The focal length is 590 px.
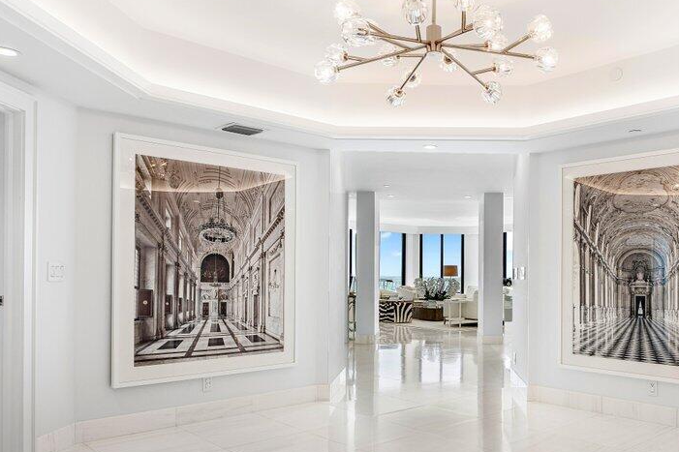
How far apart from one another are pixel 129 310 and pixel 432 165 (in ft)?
13.7

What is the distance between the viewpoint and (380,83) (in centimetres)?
538

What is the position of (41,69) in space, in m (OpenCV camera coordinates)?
(-1.76, -0.93, 3.97)

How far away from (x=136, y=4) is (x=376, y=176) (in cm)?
494

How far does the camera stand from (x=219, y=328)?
5288 mm

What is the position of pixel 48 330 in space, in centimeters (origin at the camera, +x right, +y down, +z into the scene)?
(-200, 76, 444)

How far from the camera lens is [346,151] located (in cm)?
608

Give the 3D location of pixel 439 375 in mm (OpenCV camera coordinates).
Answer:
(1286, 1908, 7240)

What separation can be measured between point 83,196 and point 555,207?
159 inches

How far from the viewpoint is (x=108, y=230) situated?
4.89 m

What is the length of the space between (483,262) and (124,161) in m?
6.86

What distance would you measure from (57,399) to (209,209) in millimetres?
1844

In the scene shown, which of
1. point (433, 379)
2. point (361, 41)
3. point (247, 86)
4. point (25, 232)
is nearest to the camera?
point (361, 41)

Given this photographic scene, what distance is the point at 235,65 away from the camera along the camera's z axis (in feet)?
16.2

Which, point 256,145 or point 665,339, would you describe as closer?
point 665,339

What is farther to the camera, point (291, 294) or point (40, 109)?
point (291, 294)

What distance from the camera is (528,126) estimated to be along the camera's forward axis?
519 centimetres

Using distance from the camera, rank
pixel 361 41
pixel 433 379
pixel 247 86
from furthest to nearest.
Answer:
pixel 433 379 > pixel 247 86 > pixel 361 41

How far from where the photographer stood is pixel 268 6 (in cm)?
407

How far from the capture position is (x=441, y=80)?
534 cm

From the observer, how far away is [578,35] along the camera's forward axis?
13.8 feet

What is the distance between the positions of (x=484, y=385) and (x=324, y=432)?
2552 millimetres

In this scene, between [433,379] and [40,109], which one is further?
[433,379]
